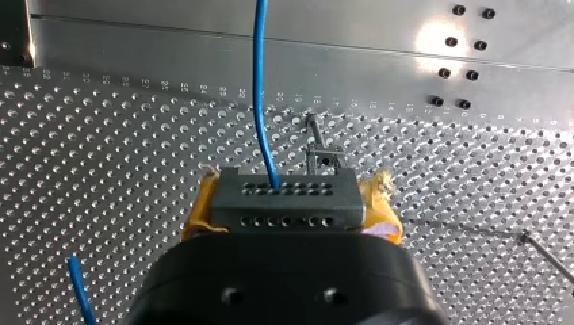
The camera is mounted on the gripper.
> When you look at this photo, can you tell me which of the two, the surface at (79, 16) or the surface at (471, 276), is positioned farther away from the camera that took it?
the surface at (471, 276)
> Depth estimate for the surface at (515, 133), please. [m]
0.449 metres
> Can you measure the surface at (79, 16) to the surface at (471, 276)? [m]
0.538 metres
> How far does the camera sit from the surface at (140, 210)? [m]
0.476 metres
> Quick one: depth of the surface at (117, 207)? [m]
0.474 metres
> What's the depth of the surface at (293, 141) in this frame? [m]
0.450 metres
